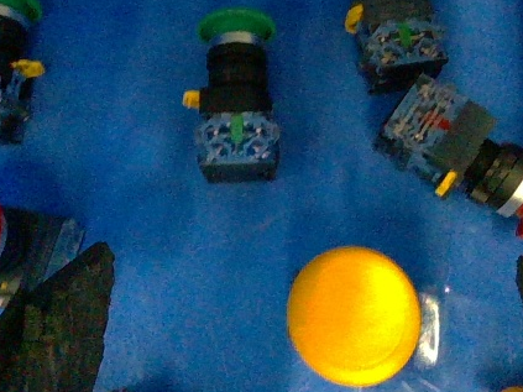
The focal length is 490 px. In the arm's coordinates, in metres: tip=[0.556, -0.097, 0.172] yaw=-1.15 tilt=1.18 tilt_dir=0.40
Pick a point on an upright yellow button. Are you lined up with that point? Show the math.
Upright yellow button: pixel (352, 314)
Going straight down, the gripper lands at: (266, 385)
Error right in the image ≈ 0.020 m
Error up in the image ≈ 0.004 m
Image right, in the arm's axes = (cos(yaw), sin(yaw)) = (cos(-1.15), sin(-1.15)) = (0.408, -0.913)
Image up, in the arm's axes = (-sin(yaw), cos(yaw)) = (0.913, 0.408)
Move = error right × image right + error up × image up = 0.020 × (0.408, -0.913) + 0.004 × (0.913, 0.408) = (0.012, -0.017) m
New position = tip + move = (0.556, -0.097) + (0.012, -0.017) = (0.568, -0.114) m
Distance to move = √(0.012² + (-0.017)²) = 0.021 m
Lined up (within 0.02 m)? 0.021 ≥ 0.02, so no
